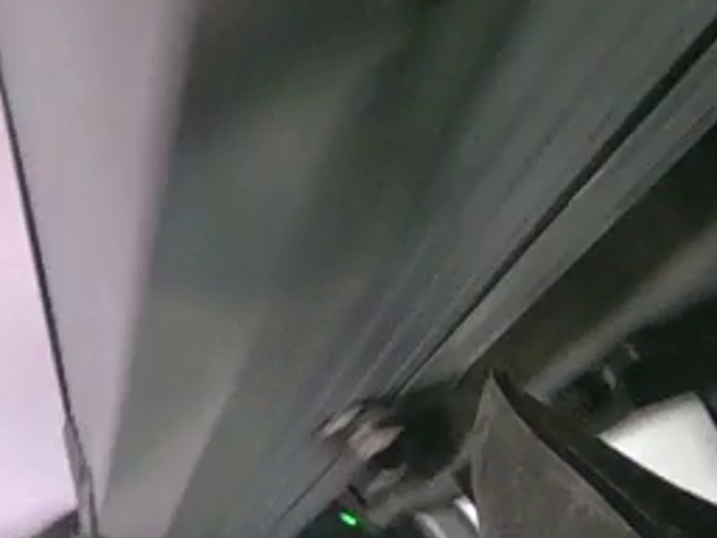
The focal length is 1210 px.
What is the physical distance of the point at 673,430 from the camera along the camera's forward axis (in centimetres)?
23.9

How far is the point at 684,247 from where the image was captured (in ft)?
0.530

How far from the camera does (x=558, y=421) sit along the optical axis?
0.430 feet

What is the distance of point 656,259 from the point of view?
16.8 cm

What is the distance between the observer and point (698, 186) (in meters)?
0.157

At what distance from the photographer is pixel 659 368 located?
191 millimetres

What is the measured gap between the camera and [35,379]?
75.3 centimetres

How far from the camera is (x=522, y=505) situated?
0.130 meters
